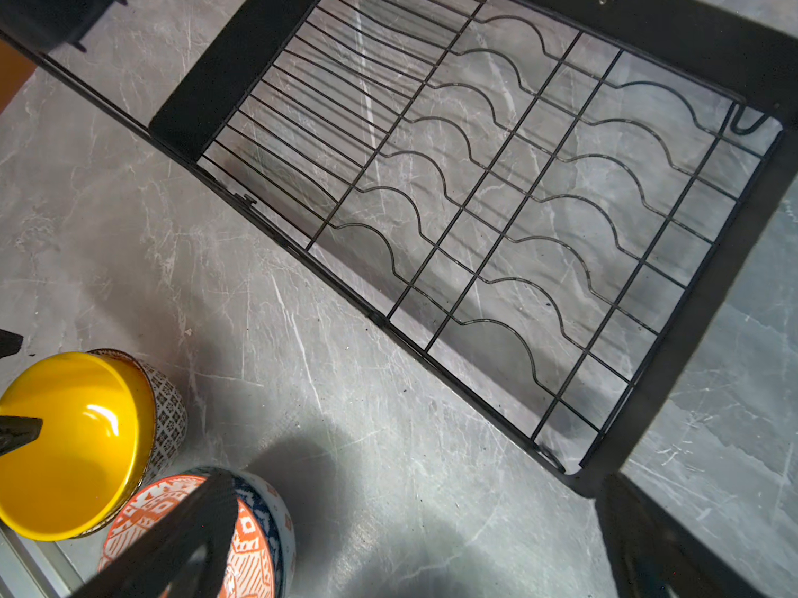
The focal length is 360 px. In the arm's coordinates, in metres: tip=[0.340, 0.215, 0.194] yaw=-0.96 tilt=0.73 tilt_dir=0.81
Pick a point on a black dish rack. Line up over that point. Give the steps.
Black dish rack: pixel (524, 157)
Where the gripper would land: (461, 420)
Offset right in the image ≈ 0.058 m
Offset up in the image ≈ 0.190 m
Image right, in the arm's axes = (cos(yaw), sin(yaw)) = (cos(-0.96), sin(-0.96)) = (0.574, -0.819)
Image up, in the arm's axes = (-sin(yaw), cos(yaw)) = (0.819, 0.574)
Move = offset right × image right + offset up × image up = 0.058 × (0.574, -0.819) + 0.190 × (0.819, 0.574) = (0.189, 0.062) m
Goal = tip + move = (0.340, 0.215) + (0.189, 0.062) = (0.529, 0.277) m
Distance to move = √(0.189² + 0.062²) = 0.199 m
Lined up to begin with (within 0.02 m)? 0.199 ≥ 0.02, so no
